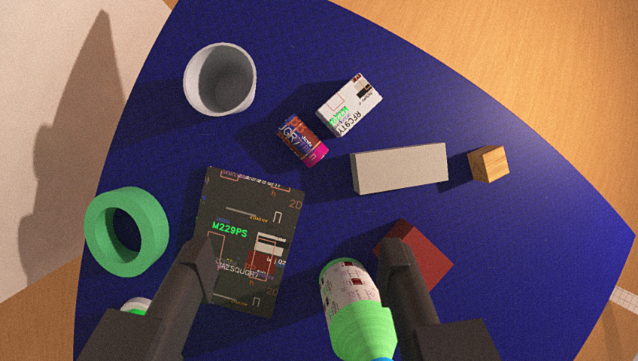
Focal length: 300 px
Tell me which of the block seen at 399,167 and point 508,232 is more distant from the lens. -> point 508,232
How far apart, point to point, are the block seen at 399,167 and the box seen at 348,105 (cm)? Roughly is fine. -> 10
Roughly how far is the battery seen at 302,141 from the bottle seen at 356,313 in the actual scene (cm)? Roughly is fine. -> 20
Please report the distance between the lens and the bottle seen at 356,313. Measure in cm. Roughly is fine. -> 26
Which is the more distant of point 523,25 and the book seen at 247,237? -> point 523,25
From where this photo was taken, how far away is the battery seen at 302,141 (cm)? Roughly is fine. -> 35
